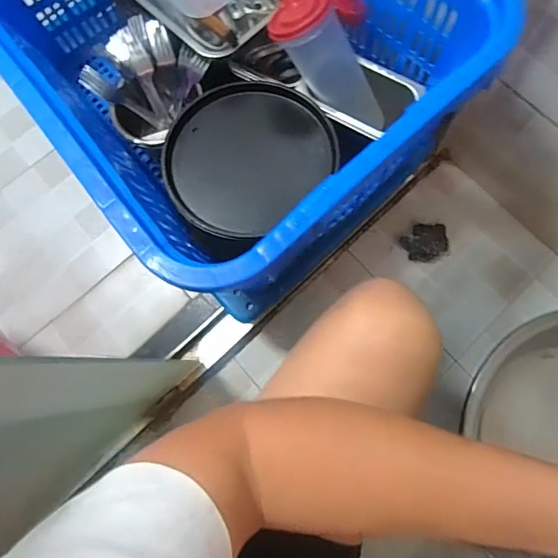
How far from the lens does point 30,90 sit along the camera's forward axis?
0.436m

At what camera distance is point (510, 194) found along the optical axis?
2.738ft

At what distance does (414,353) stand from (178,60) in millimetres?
544

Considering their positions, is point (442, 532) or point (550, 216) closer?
point (442, 532)

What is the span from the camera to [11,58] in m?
0.448

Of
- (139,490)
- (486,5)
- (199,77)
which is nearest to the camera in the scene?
(139,490)

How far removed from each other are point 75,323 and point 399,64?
2.405 feet

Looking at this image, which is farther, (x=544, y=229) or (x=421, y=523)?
(x=544, y=229)

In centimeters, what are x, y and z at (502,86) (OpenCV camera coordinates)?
(33.8, -29.2, 64.0)

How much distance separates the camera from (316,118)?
616mm

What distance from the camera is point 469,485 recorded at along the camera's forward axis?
32.3cm

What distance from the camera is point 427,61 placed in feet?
1.884

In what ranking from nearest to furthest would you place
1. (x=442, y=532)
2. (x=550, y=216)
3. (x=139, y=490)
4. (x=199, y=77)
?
(x=139, y=490), (x=442, y=532), (x=199, y=77), (x=550, y=216)

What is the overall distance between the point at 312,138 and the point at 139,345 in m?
0.522

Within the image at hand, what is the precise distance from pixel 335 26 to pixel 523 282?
1.977 feet

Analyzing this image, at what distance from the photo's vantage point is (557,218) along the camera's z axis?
799 millimetres

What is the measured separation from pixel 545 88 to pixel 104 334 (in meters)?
0.848

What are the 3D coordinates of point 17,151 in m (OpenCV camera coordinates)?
(-0.558, -0.282, 0.982)

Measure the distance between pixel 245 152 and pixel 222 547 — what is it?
0.475 meters

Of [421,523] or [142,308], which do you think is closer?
[421,523]

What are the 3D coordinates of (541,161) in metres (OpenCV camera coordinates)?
(0.428, -0.194, 0.705)

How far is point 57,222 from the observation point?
92.0 centimetres

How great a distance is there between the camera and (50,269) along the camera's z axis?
0.909 meters
